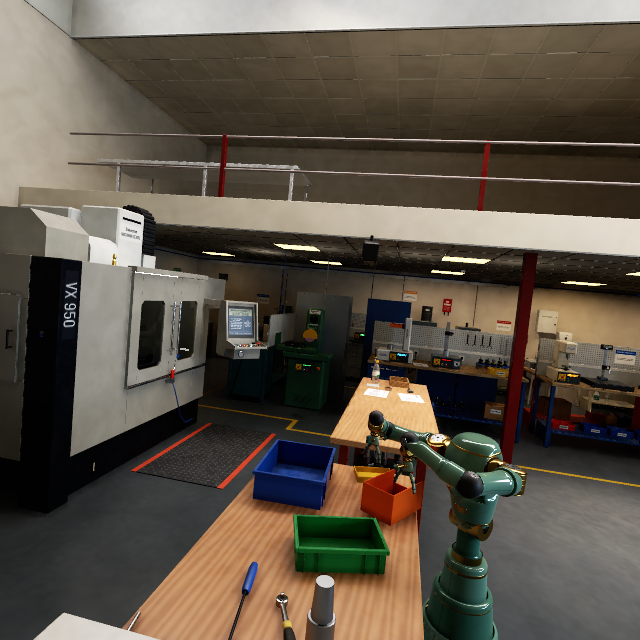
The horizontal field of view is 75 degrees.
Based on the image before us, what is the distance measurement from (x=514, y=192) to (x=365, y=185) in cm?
313.0

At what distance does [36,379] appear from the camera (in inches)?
118.55

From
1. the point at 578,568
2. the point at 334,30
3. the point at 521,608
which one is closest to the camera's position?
the point at 521,608

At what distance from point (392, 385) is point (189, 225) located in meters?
2.992

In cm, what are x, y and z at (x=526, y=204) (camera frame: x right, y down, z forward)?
(430.3, -240.7, 869.9)

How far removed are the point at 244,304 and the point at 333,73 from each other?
3.882 m

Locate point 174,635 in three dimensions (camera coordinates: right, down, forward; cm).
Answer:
(-35.6, 77.3, 102.2)

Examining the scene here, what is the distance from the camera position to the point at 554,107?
661.0cm

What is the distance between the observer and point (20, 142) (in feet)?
17.622

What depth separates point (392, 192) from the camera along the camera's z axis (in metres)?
9.229

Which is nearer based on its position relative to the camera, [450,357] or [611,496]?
[611,496]

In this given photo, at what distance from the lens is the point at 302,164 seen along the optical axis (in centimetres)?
960.3

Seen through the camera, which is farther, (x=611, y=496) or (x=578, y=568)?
(x=611, y=496)

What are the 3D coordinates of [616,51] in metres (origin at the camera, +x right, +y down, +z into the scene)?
(3.625, -3.283, 5.104)

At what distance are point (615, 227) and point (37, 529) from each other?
548.8 cm

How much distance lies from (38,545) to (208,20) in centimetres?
610.2

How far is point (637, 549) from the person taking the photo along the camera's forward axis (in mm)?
3338

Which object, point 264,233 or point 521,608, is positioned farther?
point 264,233

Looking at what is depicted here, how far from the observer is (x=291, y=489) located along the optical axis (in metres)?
1.698

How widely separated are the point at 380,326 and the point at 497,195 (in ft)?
14.426

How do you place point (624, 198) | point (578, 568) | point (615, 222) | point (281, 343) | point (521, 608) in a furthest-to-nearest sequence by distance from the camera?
point (624, 198), point (281, 343), point (615, 222), point (578, 568), point (521, 608)

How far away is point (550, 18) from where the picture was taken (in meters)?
4.706

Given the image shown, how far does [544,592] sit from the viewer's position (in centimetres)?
270.9
